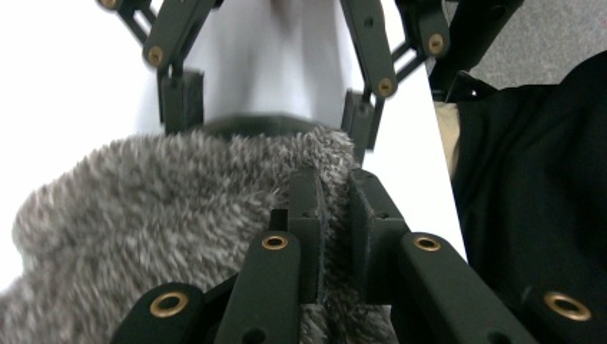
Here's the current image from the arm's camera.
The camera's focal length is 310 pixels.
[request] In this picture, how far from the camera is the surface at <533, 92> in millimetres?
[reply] 339
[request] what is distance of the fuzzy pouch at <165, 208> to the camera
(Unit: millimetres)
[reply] 91
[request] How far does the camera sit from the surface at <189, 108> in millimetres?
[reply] 124
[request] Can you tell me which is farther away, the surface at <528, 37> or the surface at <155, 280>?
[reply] surface at <528, 37>
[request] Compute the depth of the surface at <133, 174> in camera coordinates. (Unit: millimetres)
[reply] 87
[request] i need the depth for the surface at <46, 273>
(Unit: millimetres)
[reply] 91
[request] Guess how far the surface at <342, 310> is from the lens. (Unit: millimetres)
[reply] 88
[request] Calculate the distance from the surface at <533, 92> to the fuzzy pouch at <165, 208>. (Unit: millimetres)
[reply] 397
